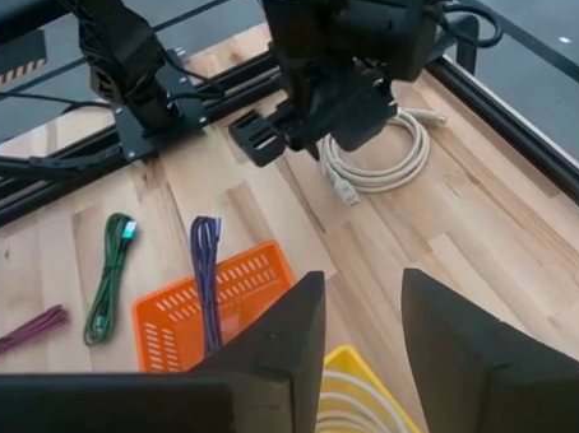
Comparing distances from the fingertips to the orange basket at (255, 276) and to the yellow basket at (343, 361), the shorter one belongs to the yellow basket.
